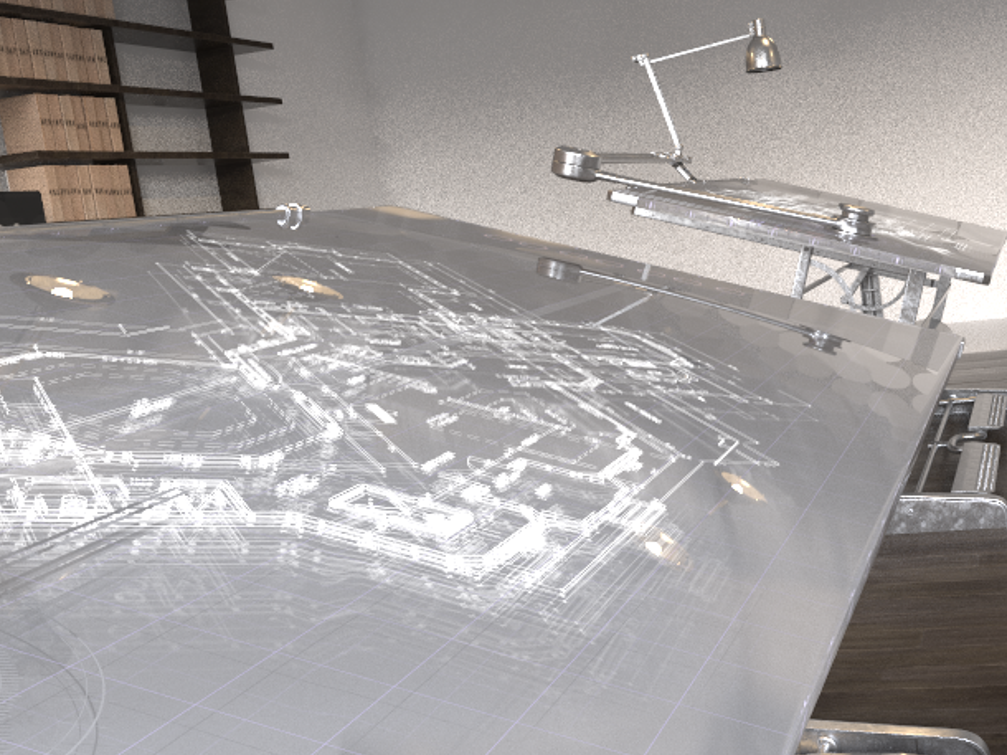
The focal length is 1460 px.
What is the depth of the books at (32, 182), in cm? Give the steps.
Edge pixels: (8, 187), (62, 187)
Actual size ≈ 20.9 cm
Size in the image = 62 − 8 = 54 px
Distance = focal length × actual size ÷ size in the image = 1460 × 20.9 ÷ 54 = 565.1 cm
